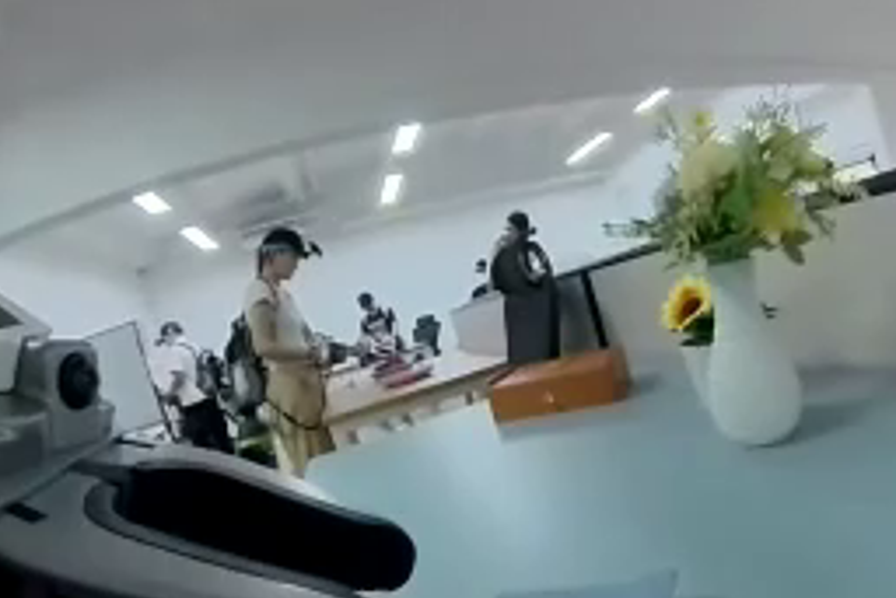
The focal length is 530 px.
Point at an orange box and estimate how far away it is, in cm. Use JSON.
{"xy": [593, 379], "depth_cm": 89.7}
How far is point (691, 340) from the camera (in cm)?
69.4
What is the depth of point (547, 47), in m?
3.03
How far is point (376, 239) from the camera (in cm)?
501.8
